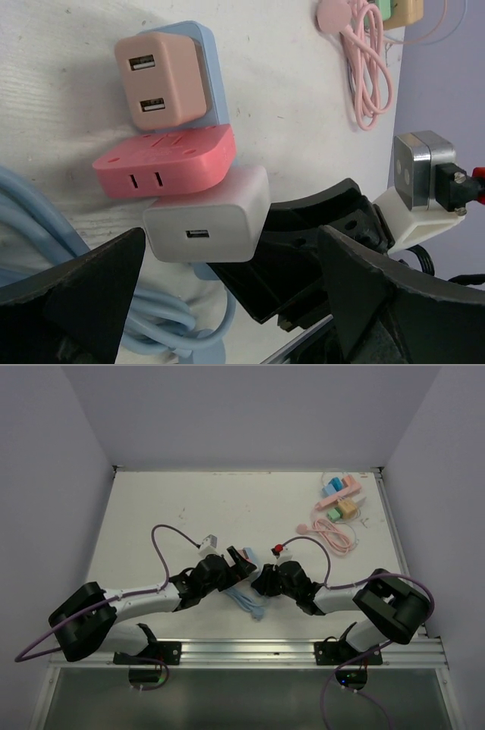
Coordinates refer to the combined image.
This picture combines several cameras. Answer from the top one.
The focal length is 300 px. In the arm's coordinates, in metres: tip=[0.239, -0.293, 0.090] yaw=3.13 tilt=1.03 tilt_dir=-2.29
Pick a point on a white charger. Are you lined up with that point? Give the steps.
White charger: pixel (206, 216)
Spot straight below the gripper: (230, 233)
Gap right in the image ≈ -0.016 m
Gap up in the image ≈ 0.011 m
Image right, in the arm's axes = (cos(yaw), sin(yaw)) = (cos(3.13), sin(3.13)) = (-1.000, 0.012)
Image up, in the arm's axes = (-sin(yaw), cos(yaw)) = (-0.012, -1.000)
Move = gap right × image right + gap up × image up = -0.016 × (-1.000, 0.012) + 0.011 × (-0.012, -1.000) = (0.016, -0.011) m
New position = tip + move = (0.239, -0.293) + (0.016, -0.011) = (0.255, -0.304) m
Length of the move = √(0.016² + (-0.011)²) = 0.019 m
Lined up (within 0.02 m)? 0.019 < 0.02, so yes
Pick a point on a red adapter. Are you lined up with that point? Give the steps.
Red adapter: pixel (163, 161)
Spot straight below the gripper: (230, 233)
Gap right in the image ≈ -0.029 m
Gap up in the image ≈ 0.036 m
Image right, in the arm's axes = (cos(yaw), sin(yaw)) = (cos(3.13), sin(3.13)) = (-1.000, 0.012)
Image up, in the arm's axes = (-sin(yaw), cos(yaw)) = (-0.012, -1.000)
Move = gap right × image right + gap up × image up = -0.029 × (-1.000, 0.012) + 0.036 × (-0.012, -1.000) = (0.029, -0.036) m
New position = tip + move = (0.239, -0.293) + (0.029, -0.036) = (0.268, -0.329) m
Length of the move = √(0.029² + (-0.036)²) = 0.046 m
Lined up (within 0.02 m)? 0.046 ≥ 0.02, so no
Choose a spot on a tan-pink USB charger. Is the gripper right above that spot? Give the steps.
Tan-pink USB charger: pixel (162, 80)
Spot straight below the gripper: (230, 233)
Gap right in the image ≈ -0.028 m
Gap up in the image ≈ 0.072 m
Image right, in the arm's axes = (cos(yaw), sin(yaw)) = (cos(3.13), sin(3.13)) = (-1.000, 0.012)
Image up, in the arm's axes = (-sin(yaw), cos(yaw)) = (-0.012, -1.000)
Move = gap right × image right + gap up × image up = -0.028 × (-1.000, 0.012) + 0.072 × (-0.012, -1.000) = (0.027, -0.072) m
New position = tip + move = (0.239, -0.293) + (0.027, -0.072) = (0.266, -0.365) m
Length of the move = √(0.027² + (-0.072)²) = 0.077 m
Lined up (within 0.02 m)? 0.077 ≥ 0.02, so no
